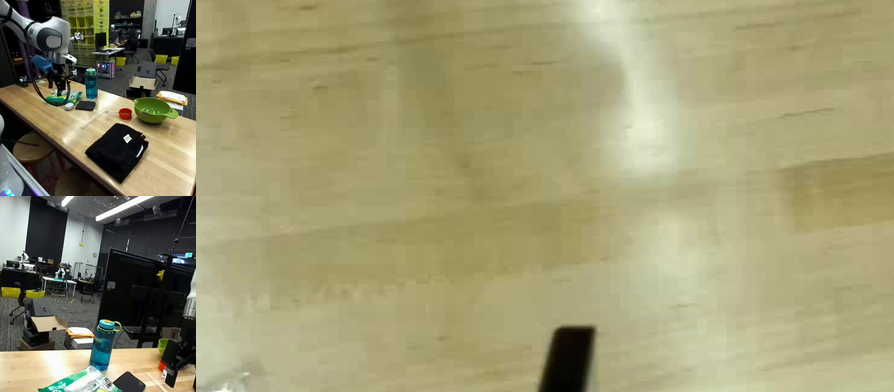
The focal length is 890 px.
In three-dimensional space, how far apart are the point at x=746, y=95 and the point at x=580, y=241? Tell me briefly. Best guess: 81 millimetres.
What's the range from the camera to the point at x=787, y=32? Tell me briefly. I'd say 323 millimetres.
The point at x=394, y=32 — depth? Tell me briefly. Depth: 317 millimetres.
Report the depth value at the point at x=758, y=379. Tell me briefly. Roughly 335 millimetres from the viewpoint.
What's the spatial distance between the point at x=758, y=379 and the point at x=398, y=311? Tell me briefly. Looks like 137 millimetres.
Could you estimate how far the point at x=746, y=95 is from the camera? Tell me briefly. Depth: 324 millimetres.
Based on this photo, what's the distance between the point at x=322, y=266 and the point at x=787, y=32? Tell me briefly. 185 millimetres or so.
